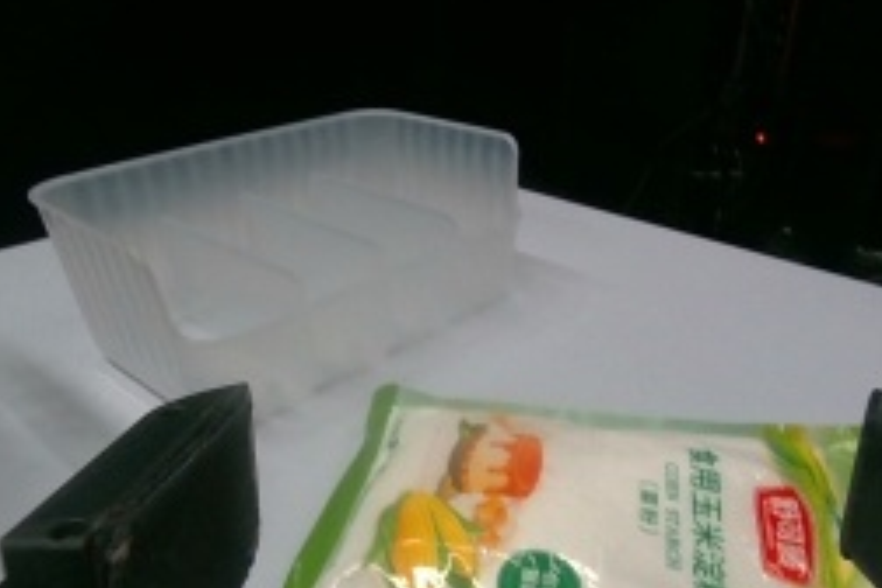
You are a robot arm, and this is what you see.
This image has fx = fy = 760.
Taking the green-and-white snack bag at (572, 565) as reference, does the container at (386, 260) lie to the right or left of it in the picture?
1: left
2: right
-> 1: left
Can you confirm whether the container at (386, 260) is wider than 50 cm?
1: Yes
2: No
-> 2: No
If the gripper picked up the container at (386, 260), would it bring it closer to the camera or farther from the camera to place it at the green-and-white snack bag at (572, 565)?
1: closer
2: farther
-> 1: closer
